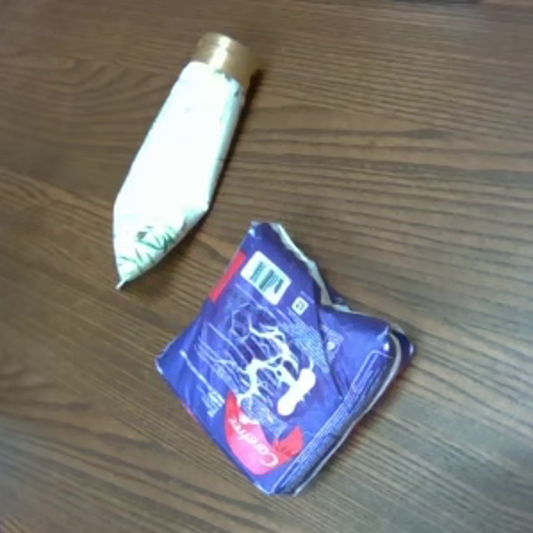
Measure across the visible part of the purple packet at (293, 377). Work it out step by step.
Actual size ≈ 12.3 cm
Opposite edges: (205, 301), (352, 428)
Size in the image = √((352 - 205)² + (428 - 301)²) = 194 px
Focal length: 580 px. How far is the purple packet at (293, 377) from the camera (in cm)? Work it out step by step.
Distance = focal length · actual size / size in the image = 580 · 12.3 / 194 = 36.8 cm
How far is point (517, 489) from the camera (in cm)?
33.4
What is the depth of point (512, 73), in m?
0.378
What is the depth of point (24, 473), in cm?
49.6
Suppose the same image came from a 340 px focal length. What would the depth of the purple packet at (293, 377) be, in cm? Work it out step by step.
Distance = focal length · actual size / size in the image = 340 · 12.3 / 194 = 21.6 cm
